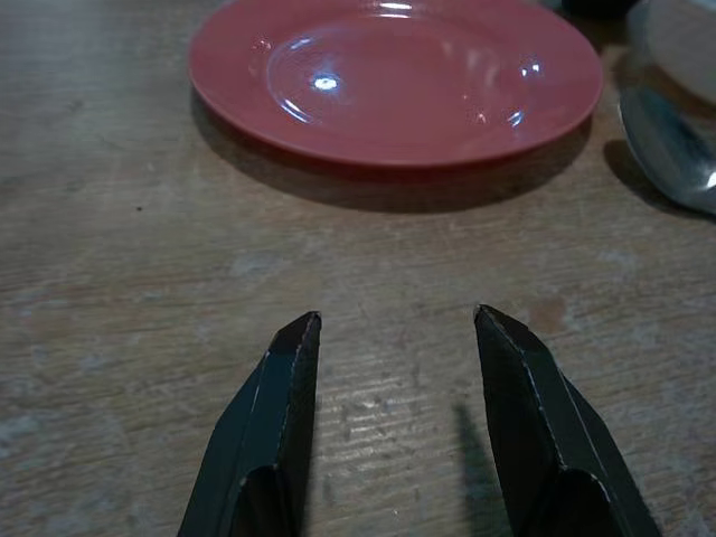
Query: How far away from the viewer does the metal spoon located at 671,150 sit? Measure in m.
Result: 0.18 m
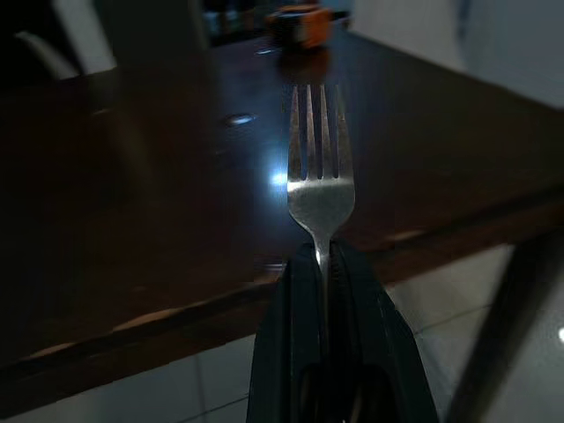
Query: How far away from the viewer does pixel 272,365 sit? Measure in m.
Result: 0.07 m
